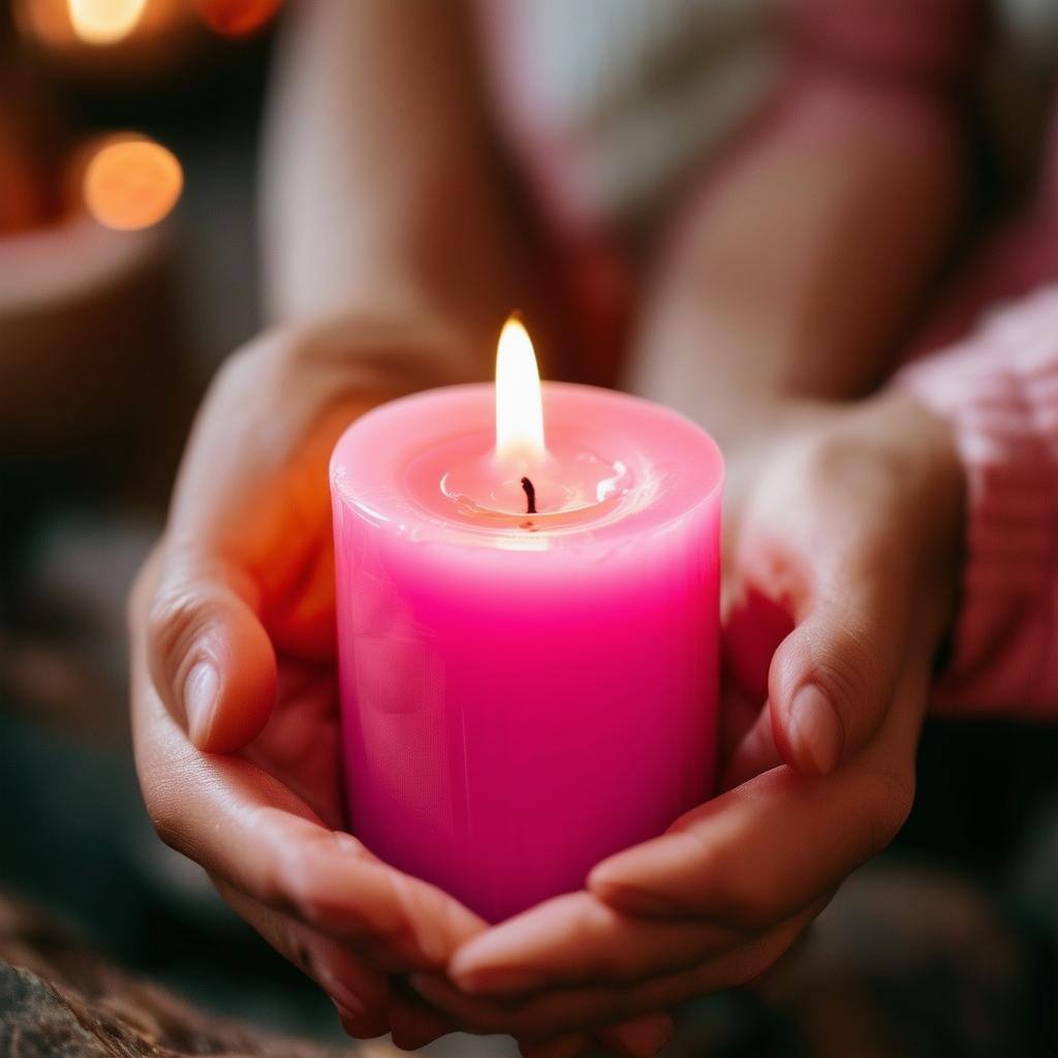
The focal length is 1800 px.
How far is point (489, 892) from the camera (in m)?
0.33
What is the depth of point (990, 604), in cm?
38.9
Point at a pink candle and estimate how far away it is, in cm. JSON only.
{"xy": [526, 627], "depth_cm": 30.7}
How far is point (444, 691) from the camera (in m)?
0.31
